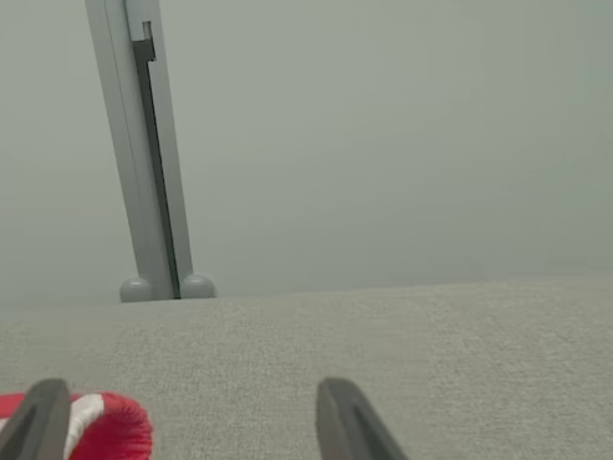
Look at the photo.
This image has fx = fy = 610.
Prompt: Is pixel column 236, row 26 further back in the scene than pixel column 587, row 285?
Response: yes

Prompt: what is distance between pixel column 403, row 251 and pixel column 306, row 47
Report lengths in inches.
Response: 9.3

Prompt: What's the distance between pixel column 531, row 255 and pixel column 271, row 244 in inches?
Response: 10.8

